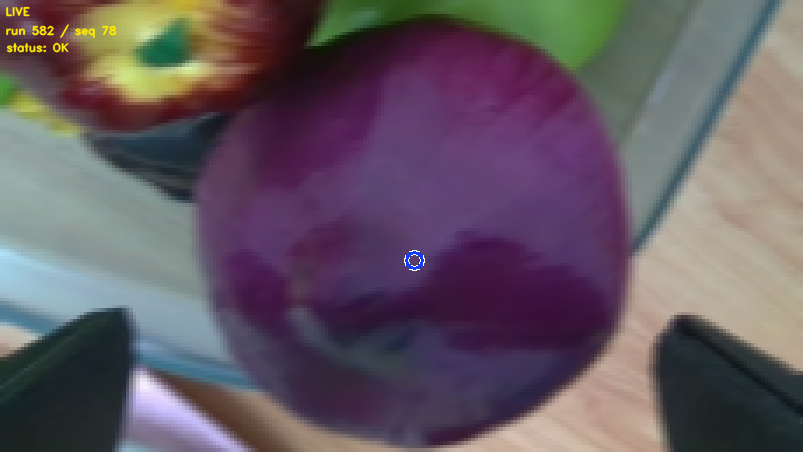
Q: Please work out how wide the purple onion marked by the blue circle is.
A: 7.2 centimeters
